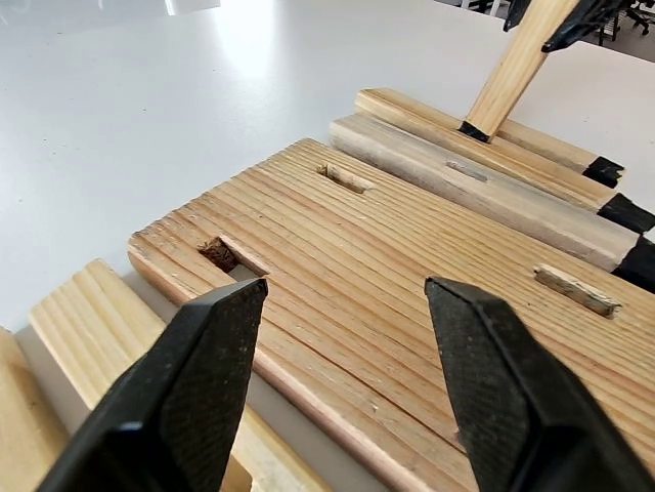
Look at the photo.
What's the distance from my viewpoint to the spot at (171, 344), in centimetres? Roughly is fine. Approximately 6 centimetres
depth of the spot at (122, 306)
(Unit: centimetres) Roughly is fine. Approximately 14 centimetres
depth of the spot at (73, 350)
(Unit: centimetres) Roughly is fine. Approximately 12 centimetres
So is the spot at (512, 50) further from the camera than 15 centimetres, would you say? Yes
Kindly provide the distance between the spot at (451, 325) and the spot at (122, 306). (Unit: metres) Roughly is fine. Approximately 0.14 metres
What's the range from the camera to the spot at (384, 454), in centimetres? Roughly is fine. Approximately 10 centimetres
